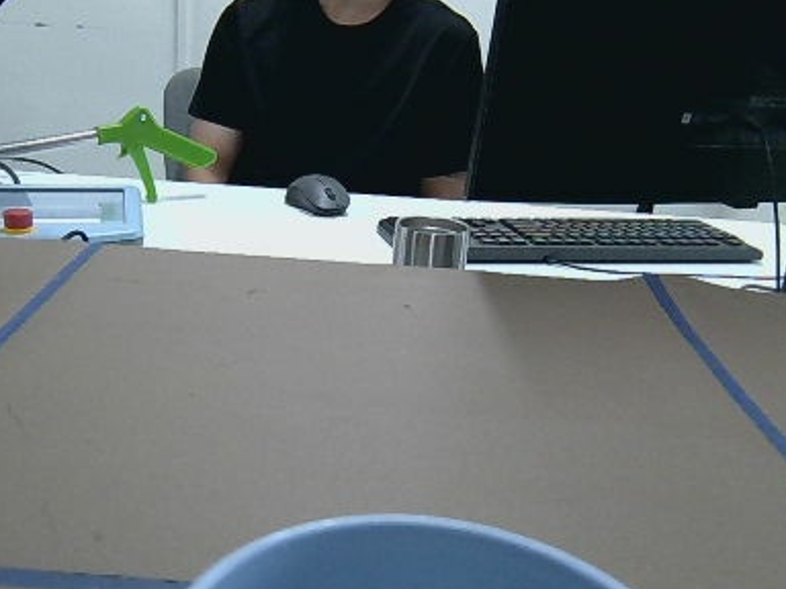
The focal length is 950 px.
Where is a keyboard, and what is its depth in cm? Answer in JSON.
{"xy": [498, 238], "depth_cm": 110.3}
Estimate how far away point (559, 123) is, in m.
0.73
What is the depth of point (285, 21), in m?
1.52
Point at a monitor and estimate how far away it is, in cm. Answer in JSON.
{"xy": [672, 29], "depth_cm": 71.7}
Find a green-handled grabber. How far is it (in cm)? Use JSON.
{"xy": [136, 131], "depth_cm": 119.9}
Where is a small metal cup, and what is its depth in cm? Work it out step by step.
Pixel: (426, 242)
Endpoints: (394, 242), (467, 242)
Size in the image = 467 - 394 = 73 px
True size ~ 5.5 cm
Depth = focal length * true size / size in the image = 950 * 5.5 / 73 = 71.6 cm
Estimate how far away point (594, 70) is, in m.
0.71
